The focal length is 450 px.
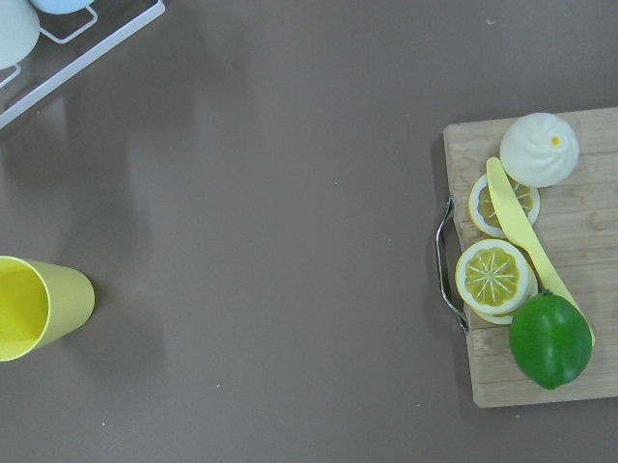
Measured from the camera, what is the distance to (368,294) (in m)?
0.383

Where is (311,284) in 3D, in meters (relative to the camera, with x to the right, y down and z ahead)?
(0.002, 0.043, 0.386)

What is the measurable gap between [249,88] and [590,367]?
372mm

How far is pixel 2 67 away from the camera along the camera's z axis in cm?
33.2

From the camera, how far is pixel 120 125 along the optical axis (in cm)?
40.9

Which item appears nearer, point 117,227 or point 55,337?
point 55,337

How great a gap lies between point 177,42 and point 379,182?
0.741 feet

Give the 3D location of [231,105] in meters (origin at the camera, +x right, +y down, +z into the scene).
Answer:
(-0.071, -0.116, 0.406)

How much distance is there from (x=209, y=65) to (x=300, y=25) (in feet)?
0.299

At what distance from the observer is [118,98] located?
1.350 ft

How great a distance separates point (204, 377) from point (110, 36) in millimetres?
318

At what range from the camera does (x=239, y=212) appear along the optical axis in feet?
1.299

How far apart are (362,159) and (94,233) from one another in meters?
0.247

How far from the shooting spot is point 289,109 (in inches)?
15.87

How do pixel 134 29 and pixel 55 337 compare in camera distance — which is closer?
pixel 55 337

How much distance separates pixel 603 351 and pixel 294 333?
0.825ft

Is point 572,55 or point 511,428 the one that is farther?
point 572,55

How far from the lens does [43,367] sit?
0.391 m

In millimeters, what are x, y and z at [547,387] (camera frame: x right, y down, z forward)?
(174, 112, 327)

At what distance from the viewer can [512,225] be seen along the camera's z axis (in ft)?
1.179

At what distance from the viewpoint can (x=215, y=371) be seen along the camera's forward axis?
383mm
